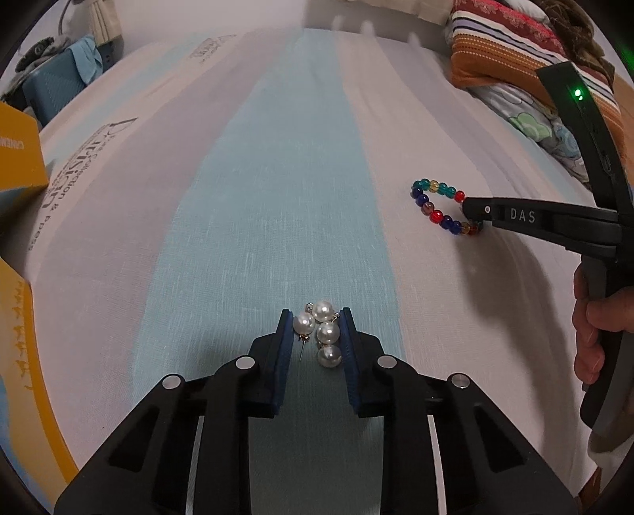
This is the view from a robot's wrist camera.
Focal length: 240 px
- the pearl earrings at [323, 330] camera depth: 0.118 m
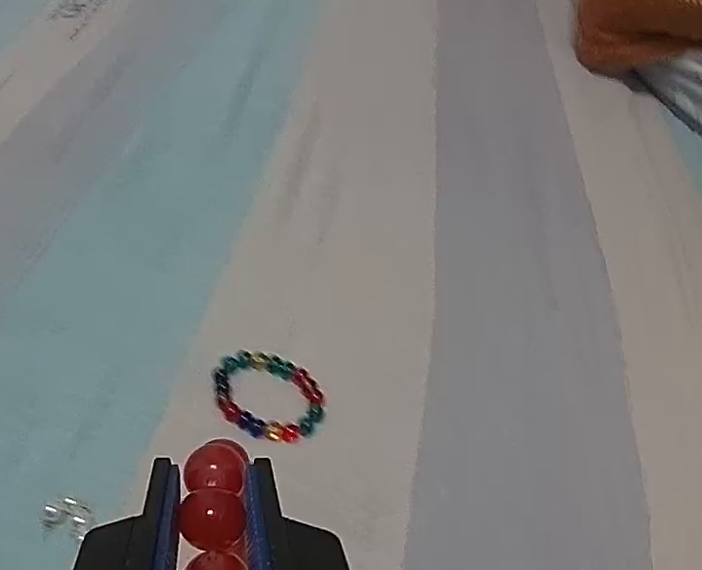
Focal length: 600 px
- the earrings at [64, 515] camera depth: 0.280 m
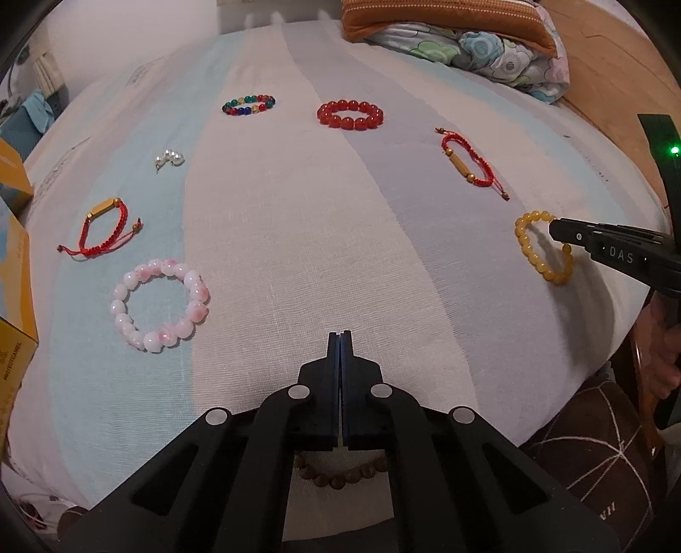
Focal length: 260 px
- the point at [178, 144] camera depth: 0.223 m
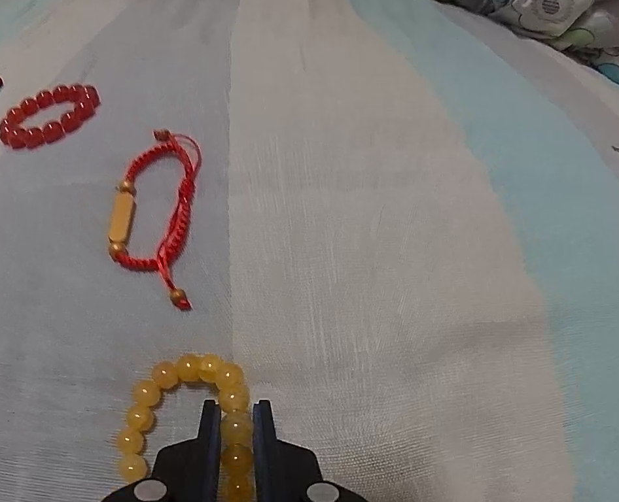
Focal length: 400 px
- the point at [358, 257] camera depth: 0.179 m
